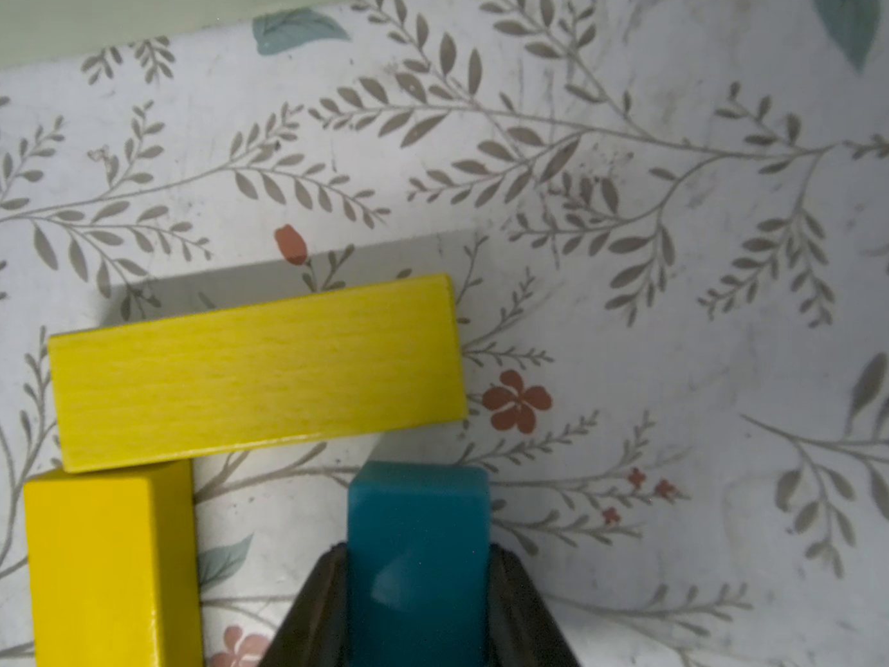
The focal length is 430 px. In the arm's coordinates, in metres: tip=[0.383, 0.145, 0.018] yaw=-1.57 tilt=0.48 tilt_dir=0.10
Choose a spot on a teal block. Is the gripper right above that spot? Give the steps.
Teal block: pixel (418, 509)
Going straight down, the gripper lands at: (425, 576)
Error right in the picture ≈ -0.001 m
Error up in the picture ≈ 0.019 m
Picture right, in the arm's axes = (cos(yaw), sin(yaw)) = (cos(-1.57), sin(-1.57)) = (0.001, -1.000)
Picture up, in the arm's axes = (-sin(yaw), cos(yaw)) = (1.000, 0.001)
Move = error right × picture right + error up × picture up = -0.001 × (0.001, -1.000) + 0.019 × (1.000, 0.001) = (0.019, 0.001) m
New position = tip + move = (0.383, 0.145) + (0.019, 0.001) = (0.402, 0.146) m
Length of the move = √(0.019² + 0.001²) = 0.019 m
Lined up (within 0.02 m)? 0.019 < 0.02, so yes
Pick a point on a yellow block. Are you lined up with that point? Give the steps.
Yellow block: pixel (332, 364)
Going straight down, the gripper lands at: (425, 576)
Error right in the picture ≈ -0.019 m
Error up in the picture ≈ 0.044 m
Picture right, in the arm's axes = (cos(yaw), sin(yaw)) = (cos(-1.57), sin(-1.57)) = (0.001, -1.000)
Picture up, in the arm's axes = (-sin(yaw), cos(yaw)) = (1.000, 0.001)
Move = error right × picture right + error up × picture up = -0.019 × (0.001, -1.000) + 0.044 × (1.000, 0.001) = (0.044, 0.019) m
New position = tip + move = (0.383, 0.145) + (0.044, 0.019) = (0.427, 0.164) m
Length of the move = √(0.044² + 0.019²) = 0.048 m
Lined up (within 0.02 m)? 0.048 ≥ 0.02, so no
